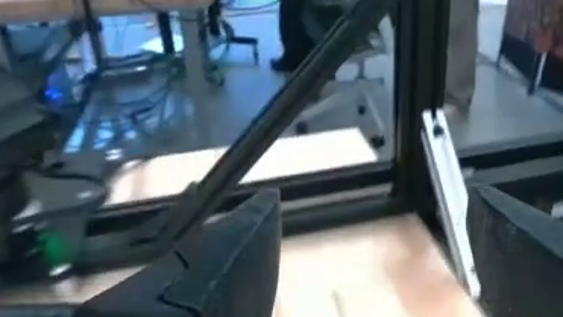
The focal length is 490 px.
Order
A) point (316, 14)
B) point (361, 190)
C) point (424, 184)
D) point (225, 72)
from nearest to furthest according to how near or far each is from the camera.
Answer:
point (424, 184), point (361, 190), point (316, 14), point (225, 72)

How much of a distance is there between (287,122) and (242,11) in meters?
3.45

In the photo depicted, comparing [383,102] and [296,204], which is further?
[383,102]

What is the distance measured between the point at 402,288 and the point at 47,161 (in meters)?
0.35

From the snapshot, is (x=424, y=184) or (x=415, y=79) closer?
(x=415, y=79)

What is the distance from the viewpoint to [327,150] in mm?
584

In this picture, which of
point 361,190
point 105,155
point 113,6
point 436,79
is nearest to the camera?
point 436,79

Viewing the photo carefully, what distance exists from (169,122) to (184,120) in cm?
6.6

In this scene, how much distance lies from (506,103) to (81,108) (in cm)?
220.8

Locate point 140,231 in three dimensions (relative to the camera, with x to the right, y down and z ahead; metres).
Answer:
(-0.119, 0.061, 0.438)

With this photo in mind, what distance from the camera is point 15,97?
0.39 meters

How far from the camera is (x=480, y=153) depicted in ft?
1.67

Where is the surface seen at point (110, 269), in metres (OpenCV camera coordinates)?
(-0.143, 0.092, 0.435)

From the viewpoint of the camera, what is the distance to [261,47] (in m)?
3.47

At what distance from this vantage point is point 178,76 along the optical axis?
2684mm

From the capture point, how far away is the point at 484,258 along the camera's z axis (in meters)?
0.09

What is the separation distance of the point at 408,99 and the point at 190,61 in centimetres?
139.2

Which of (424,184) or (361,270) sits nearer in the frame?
(361,270)

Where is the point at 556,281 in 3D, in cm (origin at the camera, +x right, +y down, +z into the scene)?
(4.0, 1.8, 6.9)

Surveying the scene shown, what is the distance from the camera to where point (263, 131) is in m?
0.40

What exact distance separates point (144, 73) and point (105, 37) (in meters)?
0.52

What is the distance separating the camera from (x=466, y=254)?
381 mm

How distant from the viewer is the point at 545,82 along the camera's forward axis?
2.70m
